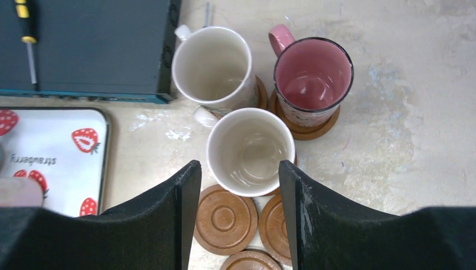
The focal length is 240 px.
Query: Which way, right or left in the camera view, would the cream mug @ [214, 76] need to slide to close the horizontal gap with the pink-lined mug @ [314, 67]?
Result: right
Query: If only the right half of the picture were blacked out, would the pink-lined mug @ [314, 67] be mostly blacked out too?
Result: yes
